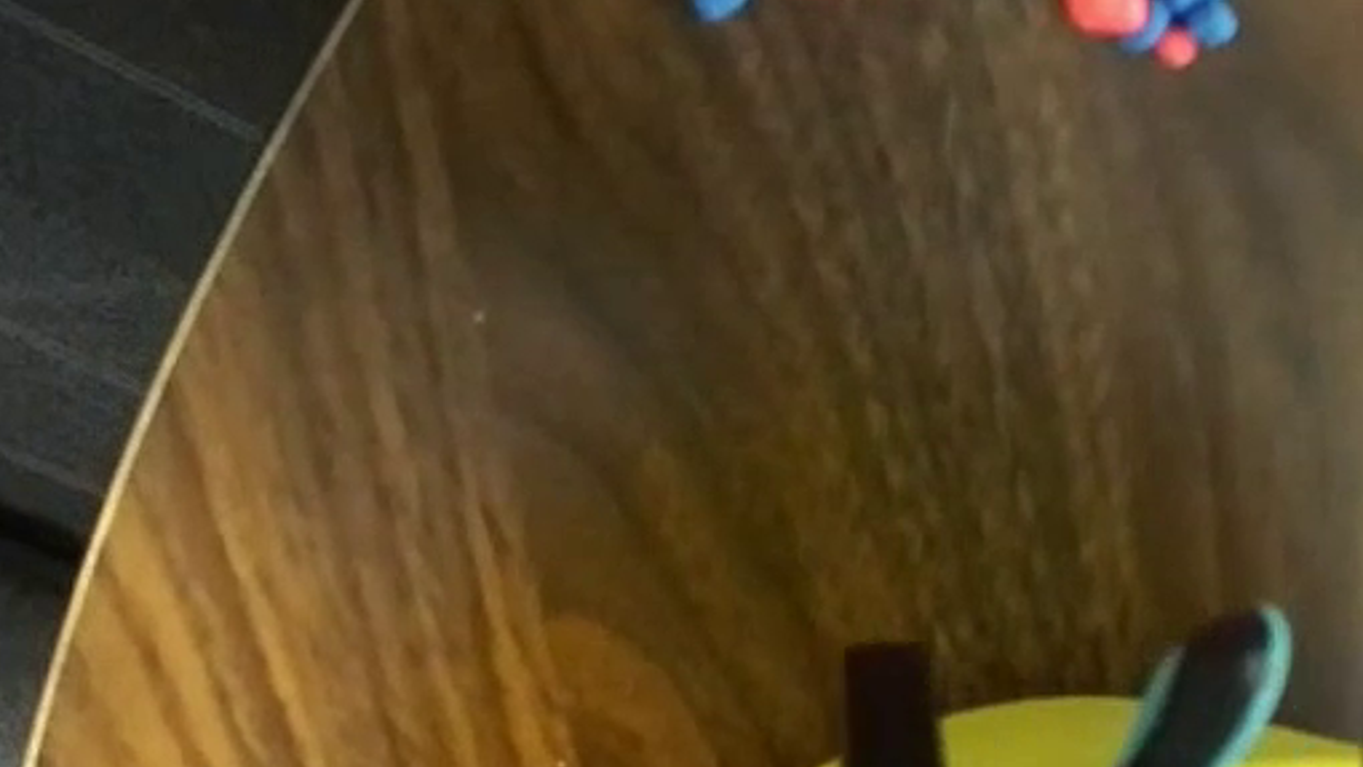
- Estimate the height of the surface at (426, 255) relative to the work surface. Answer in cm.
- Its height is 0.0cm.
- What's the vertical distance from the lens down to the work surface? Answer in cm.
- The camera is at 20.7cm.
